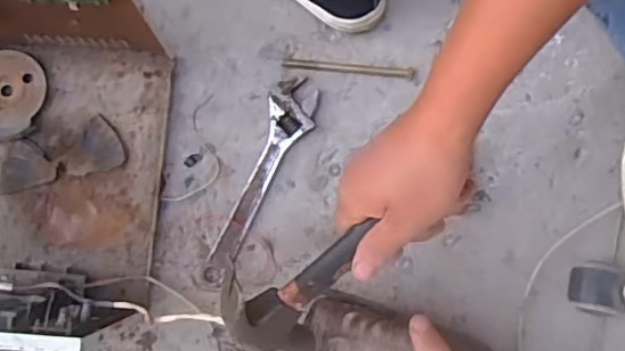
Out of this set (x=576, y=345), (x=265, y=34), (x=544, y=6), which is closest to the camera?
(x=544, y=6)

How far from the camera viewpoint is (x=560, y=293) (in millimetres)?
646

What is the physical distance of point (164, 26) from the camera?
0.706 metres

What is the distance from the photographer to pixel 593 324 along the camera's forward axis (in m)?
0.640

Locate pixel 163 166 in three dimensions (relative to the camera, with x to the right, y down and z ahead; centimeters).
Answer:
(-16.0, -0.9, 68.4)

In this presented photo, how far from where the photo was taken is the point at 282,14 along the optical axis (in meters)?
0.717

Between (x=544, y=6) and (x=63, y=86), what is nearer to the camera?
(x=544, y=6)

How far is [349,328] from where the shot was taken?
1.665 feet

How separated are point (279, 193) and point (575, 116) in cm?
32.9

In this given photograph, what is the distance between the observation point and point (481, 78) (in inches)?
14.06

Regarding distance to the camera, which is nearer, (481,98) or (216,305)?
(481,98)

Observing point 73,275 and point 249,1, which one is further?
point 249,1

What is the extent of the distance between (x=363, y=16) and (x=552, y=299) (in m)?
0.349

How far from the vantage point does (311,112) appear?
0.686 metres

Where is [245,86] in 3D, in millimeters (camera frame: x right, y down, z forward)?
(-73, -98, 699)

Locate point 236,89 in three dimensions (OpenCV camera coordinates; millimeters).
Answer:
(-83, -95, 698)

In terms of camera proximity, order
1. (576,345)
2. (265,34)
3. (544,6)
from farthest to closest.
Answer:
(265,34) → (576,345) → (544,6)

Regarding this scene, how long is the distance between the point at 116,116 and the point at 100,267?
16.1 centimetres

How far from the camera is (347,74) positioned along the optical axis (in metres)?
0.695

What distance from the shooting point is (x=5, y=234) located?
670mm

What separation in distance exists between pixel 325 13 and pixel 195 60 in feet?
0.499

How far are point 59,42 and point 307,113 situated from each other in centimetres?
27.7

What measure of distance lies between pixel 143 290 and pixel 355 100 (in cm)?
30.0
